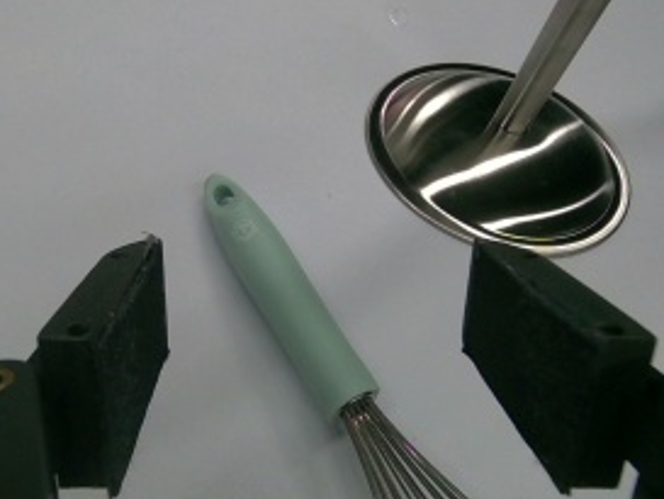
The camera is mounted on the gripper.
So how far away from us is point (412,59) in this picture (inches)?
Roughly 13.7 inches from the viewpoint.
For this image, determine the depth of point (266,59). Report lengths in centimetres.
The depth is 32.4 centimetres.
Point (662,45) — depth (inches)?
I'd say 16.0 inches.
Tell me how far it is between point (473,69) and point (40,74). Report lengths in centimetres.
26.3 centimetres or so.
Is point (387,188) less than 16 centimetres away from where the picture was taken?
No.
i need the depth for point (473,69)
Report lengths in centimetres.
34.6 centimetres or so.
